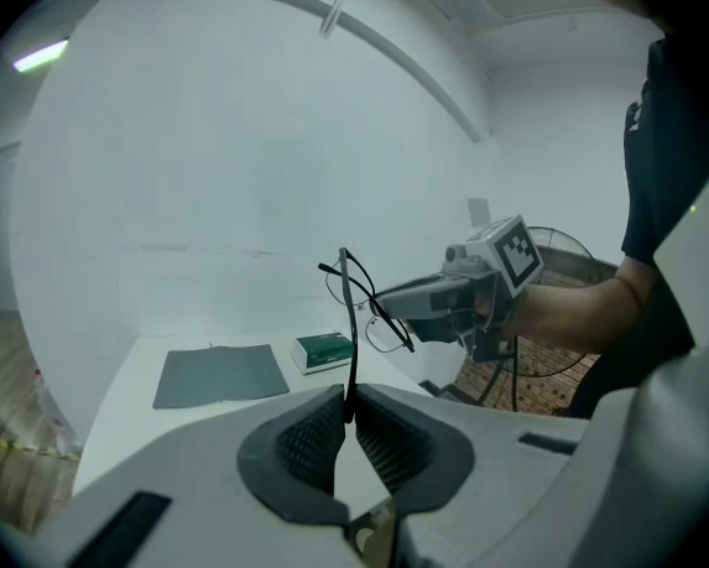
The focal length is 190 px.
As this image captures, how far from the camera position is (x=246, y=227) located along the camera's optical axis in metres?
0.53

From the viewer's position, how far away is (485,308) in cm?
17.4

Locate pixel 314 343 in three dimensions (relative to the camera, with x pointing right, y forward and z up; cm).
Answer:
(-11.2, 50.8, -17.0)

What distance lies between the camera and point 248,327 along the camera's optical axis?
1.963 ft

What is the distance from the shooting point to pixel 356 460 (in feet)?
0.89

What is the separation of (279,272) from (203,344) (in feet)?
1.13

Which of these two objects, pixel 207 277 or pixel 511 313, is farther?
pixel 207 277

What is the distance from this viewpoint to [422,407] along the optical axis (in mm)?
70

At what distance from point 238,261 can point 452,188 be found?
1.29 metres

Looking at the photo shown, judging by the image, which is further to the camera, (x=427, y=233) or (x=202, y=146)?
(x=427, y=233)

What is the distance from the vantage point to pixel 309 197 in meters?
0.62

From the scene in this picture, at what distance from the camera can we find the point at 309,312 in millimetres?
730

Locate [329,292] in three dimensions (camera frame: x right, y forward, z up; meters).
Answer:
(-0.102, 0.761, -0.035)

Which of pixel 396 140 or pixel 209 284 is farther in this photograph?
pixel 396 140

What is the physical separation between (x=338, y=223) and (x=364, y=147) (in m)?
0.35

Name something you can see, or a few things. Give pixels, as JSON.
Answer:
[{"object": "glasses", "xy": [354, 364]}]

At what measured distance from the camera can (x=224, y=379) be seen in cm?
36.7

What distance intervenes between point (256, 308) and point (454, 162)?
143.3cm
